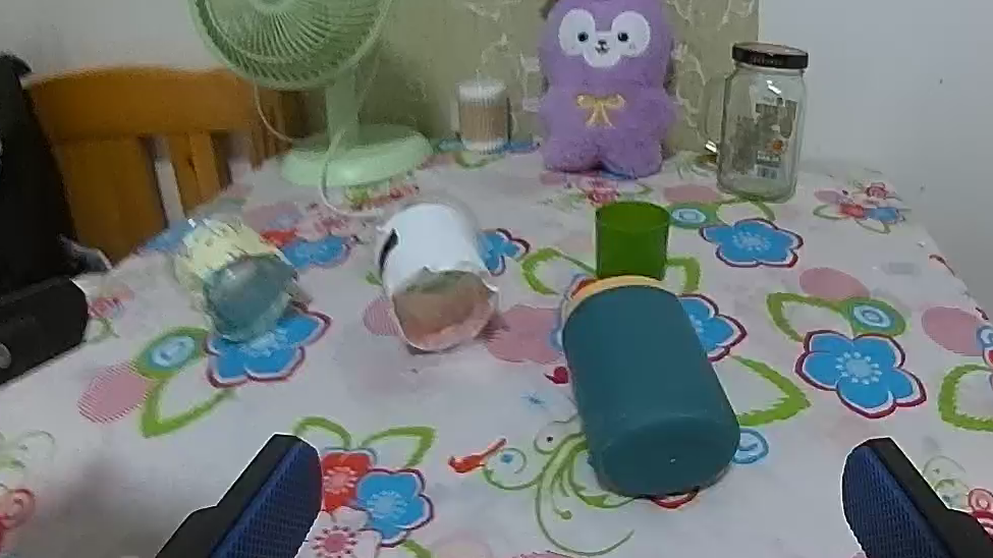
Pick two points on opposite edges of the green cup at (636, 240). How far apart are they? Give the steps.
Real size ~ 5.0 cm
Opposite edges: (595, 238), (668, 242)
Size in the image = sqrt((668 - 595)**2 + (242 - 238)**2) = 73 px
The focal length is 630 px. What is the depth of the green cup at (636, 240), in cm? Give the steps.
Depth = focal length * real size / size in the image = 630 * 5.0 / 73 = 43.2 cm
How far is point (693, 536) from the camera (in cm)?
24.8
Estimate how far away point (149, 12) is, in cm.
71.3
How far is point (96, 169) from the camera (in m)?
0.809
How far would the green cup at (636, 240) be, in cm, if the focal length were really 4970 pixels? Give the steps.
Depth = focal length * real size / size in the image = 4970 * 5.0 / 73 = 340.4 cm
